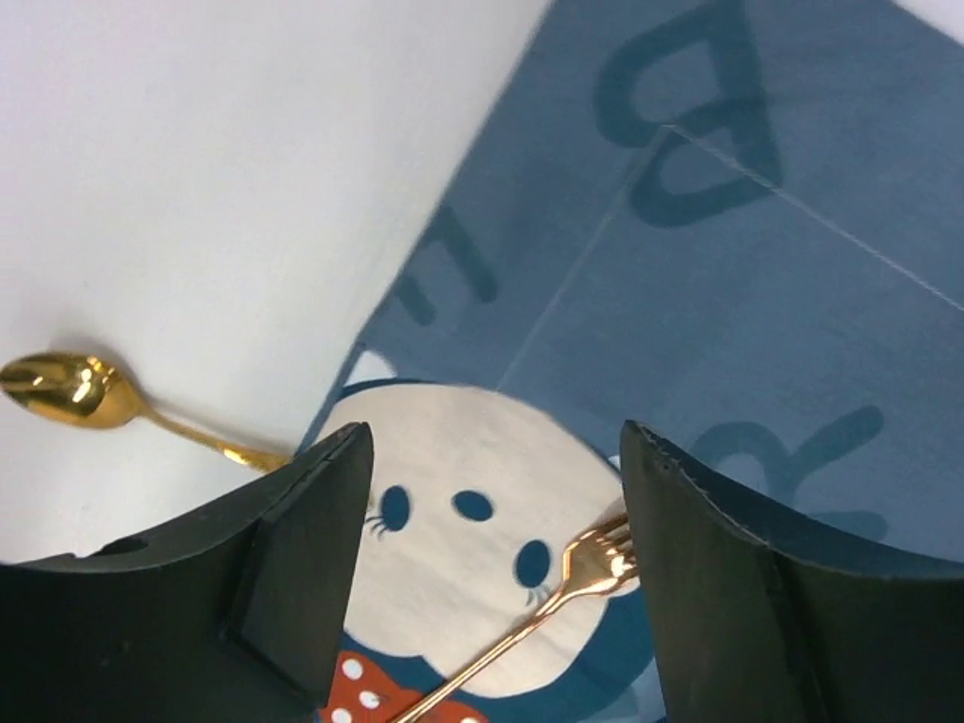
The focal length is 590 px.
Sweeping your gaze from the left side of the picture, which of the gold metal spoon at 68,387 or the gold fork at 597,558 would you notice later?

the gold fork

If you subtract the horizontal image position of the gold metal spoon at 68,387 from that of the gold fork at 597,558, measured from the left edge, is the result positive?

yes

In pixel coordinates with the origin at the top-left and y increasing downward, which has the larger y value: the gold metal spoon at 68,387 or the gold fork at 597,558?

the gold fork

